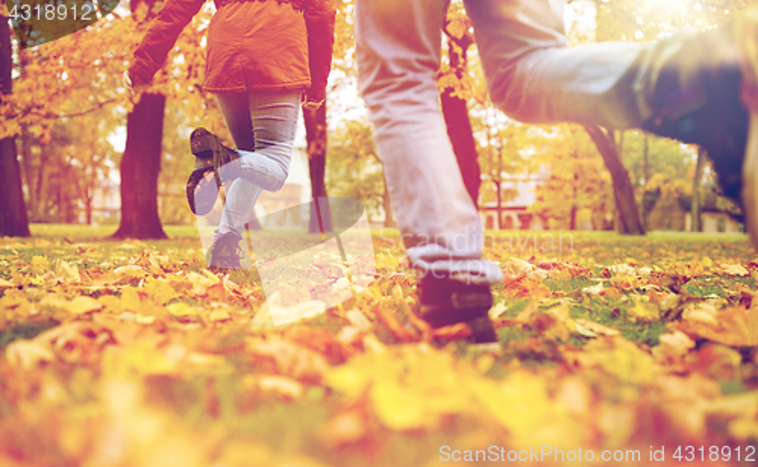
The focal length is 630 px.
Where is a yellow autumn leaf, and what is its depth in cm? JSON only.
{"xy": [28, 354], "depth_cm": 134.1}
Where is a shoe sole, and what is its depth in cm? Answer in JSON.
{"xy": [202, 191], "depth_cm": 258.8}
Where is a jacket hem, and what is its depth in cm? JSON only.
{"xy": [259, 88], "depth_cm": 262.0}
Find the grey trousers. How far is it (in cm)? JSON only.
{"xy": [256, 149], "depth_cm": 274.4}
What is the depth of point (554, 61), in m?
1.616
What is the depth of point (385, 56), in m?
1.684
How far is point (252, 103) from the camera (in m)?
2.705
